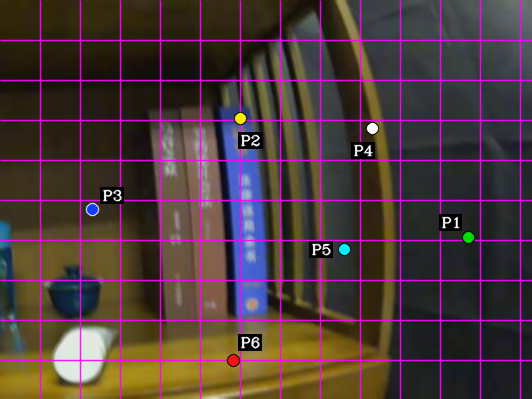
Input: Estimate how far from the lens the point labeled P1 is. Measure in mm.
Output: The camera is separated from the point labeled P1 by 782 millimetres.
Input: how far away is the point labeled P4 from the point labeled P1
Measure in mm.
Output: The distance separating the point labeled P1 and the point labeled P4 is roughly 564 millimetres.
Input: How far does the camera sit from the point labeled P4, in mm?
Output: The point labeled P4 has a depth from the camera of 344 millimetres.
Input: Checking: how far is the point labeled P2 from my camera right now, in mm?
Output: The point labeled P2 lies at roughly 486 millimetres from the camera.
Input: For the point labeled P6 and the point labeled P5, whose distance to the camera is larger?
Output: Out of the point labeled P6 and the point labeled P5, the one further from the camera is the point labeled P5.
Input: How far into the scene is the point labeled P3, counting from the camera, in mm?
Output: The point labeled P3 is at a depth of 561 millimetres.
